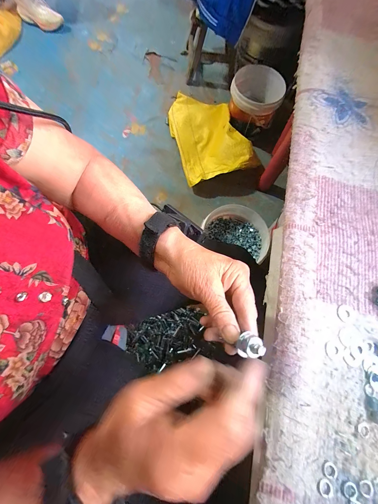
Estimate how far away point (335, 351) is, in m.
0.26
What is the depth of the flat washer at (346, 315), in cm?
27.8
